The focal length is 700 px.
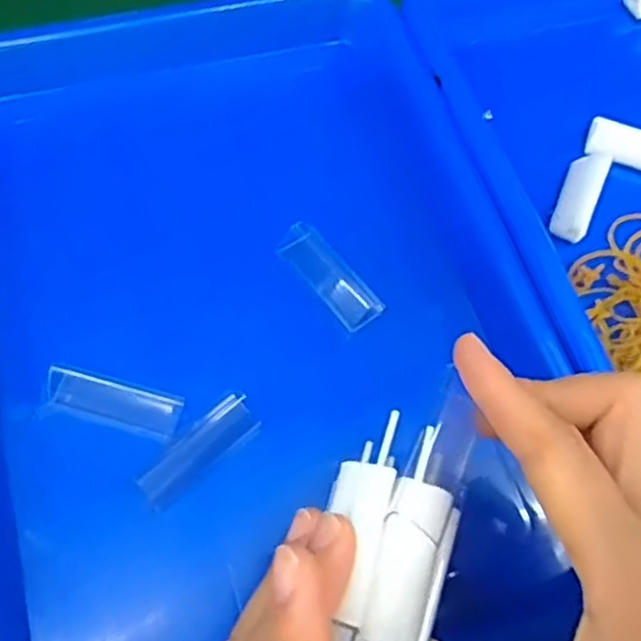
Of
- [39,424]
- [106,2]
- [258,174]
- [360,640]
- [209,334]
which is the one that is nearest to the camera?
[360,640]

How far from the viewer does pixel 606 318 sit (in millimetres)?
320

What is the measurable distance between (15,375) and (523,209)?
232mm

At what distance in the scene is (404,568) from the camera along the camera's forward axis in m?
0.199

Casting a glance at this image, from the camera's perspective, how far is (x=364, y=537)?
20.1cm

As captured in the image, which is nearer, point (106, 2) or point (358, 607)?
point (358, 607)

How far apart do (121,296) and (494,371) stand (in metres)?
0.188

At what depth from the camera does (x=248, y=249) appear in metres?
0.346

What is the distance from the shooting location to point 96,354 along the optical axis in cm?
30.7

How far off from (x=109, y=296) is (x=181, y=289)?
0.110ft

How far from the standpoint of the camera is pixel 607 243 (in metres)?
0.340

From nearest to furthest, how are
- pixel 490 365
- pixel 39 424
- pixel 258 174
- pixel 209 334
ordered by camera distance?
pixel 490 365, pixel 39 424, pixel 209 334, pixel 258 174

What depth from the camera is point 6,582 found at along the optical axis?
0.251 metres

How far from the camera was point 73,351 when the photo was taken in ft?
1.004

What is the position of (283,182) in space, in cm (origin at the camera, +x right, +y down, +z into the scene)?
(-1.9, -7.0, 35.8)

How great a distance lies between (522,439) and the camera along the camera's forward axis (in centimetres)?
20.1

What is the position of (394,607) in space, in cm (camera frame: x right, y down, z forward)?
(2.0, 8.0, 19.6)

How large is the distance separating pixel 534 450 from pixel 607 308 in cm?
15.1

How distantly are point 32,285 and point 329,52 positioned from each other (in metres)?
0.188

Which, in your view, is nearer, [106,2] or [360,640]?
[360,640]

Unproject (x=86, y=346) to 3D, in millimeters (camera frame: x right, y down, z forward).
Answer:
(-105, 12, 310)

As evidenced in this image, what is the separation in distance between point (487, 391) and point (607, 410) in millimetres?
34

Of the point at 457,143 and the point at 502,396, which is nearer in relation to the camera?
the point at 502,396
